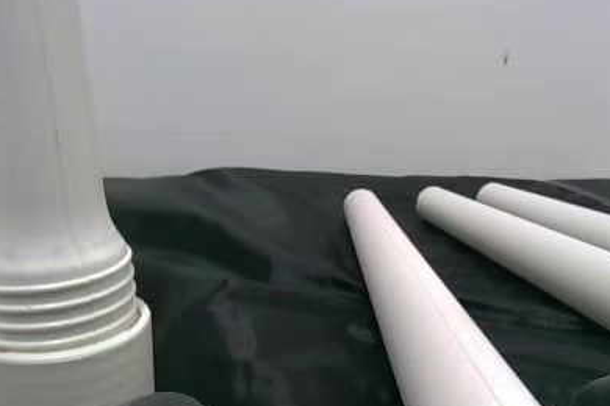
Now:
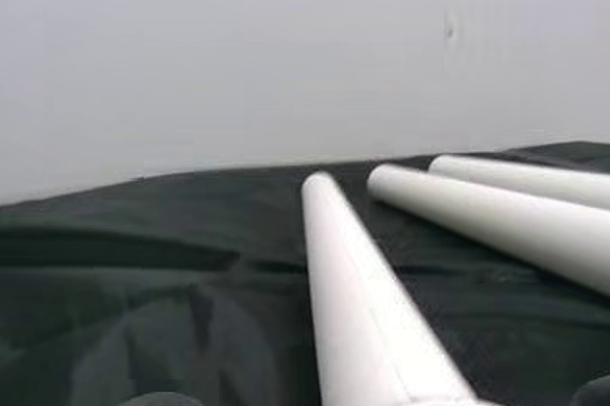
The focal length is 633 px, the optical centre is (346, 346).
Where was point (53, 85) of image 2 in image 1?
[102, 59]
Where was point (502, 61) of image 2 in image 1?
[554, 90]
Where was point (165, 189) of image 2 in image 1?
[202, 180]
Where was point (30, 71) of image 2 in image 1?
[80, 43]
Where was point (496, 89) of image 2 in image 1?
[544, 118]
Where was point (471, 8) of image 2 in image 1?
[530, 34]
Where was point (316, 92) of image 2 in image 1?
[364, 99]
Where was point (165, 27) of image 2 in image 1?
[221, 15]
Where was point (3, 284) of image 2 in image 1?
hidden
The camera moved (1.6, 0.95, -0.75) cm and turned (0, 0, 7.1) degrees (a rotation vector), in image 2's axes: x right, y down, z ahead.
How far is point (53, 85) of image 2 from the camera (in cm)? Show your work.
In image 1: (102, 59)
Lens distortion: small
Corrected for the turn = (102, 59) rotated by (0, 0, -7.1) degrees = (68, 91)
Shift in x = 68 − 53 = 15 px
Pixels from centre = 68 − 346 = -278 px
Depth = (focal length × move right − pixels from centre × move ahead) ÷ shift = (633 × 1.6 − (-278) × (-0.75)) ÷ 15 = (1012.8 − 208.5) ÷ 15 = 804.3 ÷ 15 = 53.6 cm
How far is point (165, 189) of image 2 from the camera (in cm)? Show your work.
In image 1: (202, 180)
Lens distortion: small
Corrected for the turn = (202, 180) rotated by (0, 0, -7.1) degrees = (183, 199)
Shift in x = 183 − 165 = 18 px
Pixels from centre = 183 − 346 = -163 px
Depth = (focal length × move right − pixels from centre × move ahead) ÷ shift = (633 × 1.6 − (-163) × (-0.75)) ÷ 18 = (1012.8 − 122.25) ÷ 18 = 890.55 ÷ 18 = 49.5 cm
